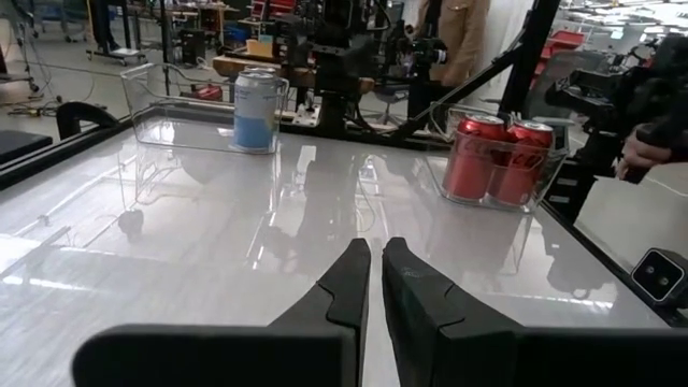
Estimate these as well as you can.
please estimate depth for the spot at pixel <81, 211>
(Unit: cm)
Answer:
38.2 cm.
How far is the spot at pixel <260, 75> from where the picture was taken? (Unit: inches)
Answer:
21.9 in.
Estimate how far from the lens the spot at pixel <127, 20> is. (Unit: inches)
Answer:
178.1 in.
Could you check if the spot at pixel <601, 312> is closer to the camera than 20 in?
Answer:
Yes.
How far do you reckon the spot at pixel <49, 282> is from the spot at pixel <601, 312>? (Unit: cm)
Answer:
50.7 cm.
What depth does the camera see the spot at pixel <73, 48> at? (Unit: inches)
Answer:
180.8 in.
